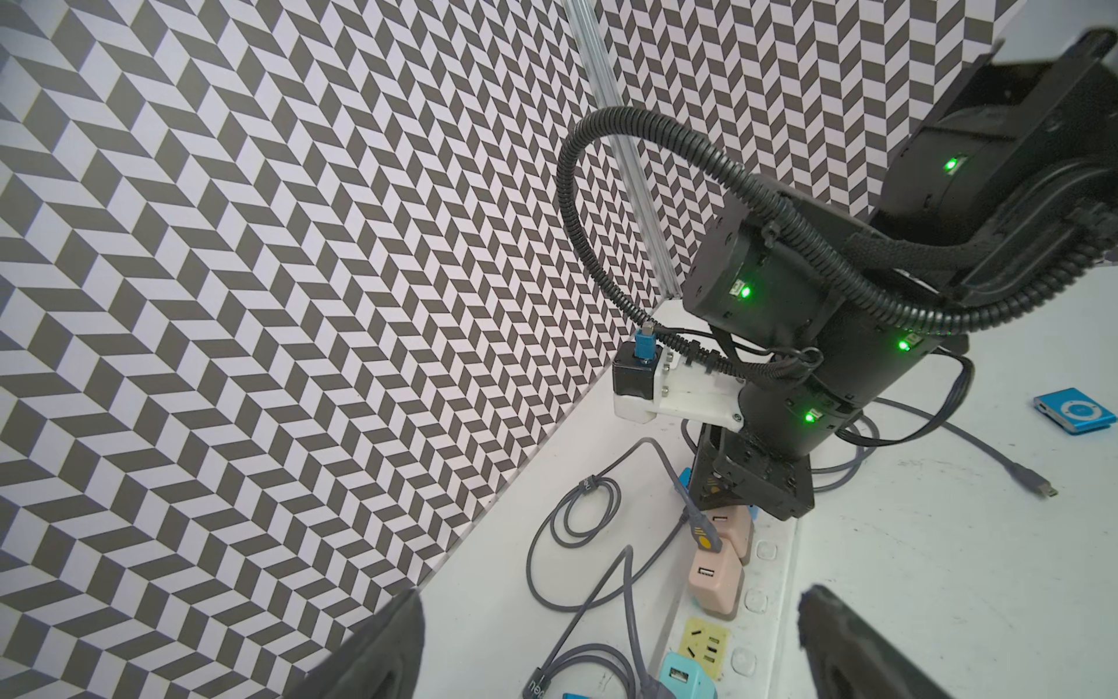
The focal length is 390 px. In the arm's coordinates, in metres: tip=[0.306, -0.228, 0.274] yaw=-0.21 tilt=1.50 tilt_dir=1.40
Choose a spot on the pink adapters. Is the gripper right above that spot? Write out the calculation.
Pink adapters: pixel (716, 583)
Going straight down, the gripper lands: below the image
Gap right in the image ~ 0.006 m
Gap up in the image ~ 0.123 m
Image right, in the arm's axes = (cos(yaw), sin(yaw)) = (cos(-0.21), sin(-0.21)) = (0.978, -0.208)
Image up, in the arm's axes = (-sin(yaw), cos(yaw)) = (0.208, 0.978)
Move = gap right * image right + gap up * image up = 0.006 * (0.978, -0.208) + 0.123 * (0.208, 0.978) = (0.031, 0.119) m
Goal = tip + move = (0.306, -0.228) + (0.031, 0.119) = (0.337, -0.109) m
Distance to move = sqrt(0.031**2 + 0.119**2) = 0.123 m
Lined up (within 0.02 m)? 0.123 >= 0.02, so no
